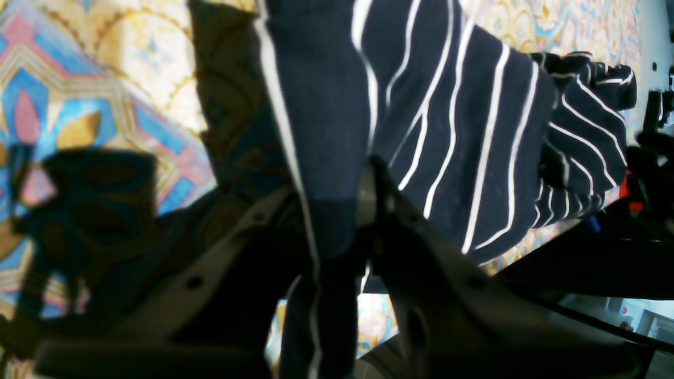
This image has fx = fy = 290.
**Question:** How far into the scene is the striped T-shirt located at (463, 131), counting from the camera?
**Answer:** The depth is 18.4 cm.

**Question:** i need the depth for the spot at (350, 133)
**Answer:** Its depth is about 9.7 cm.

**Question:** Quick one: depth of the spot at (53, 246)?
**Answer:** Its depth is about 10.2 cm.

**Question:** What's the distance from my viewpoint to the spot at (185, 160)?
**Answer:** That's 11.7 cm.

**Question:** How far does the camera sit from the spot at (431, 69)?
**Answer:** Maybe 15.4 cm.

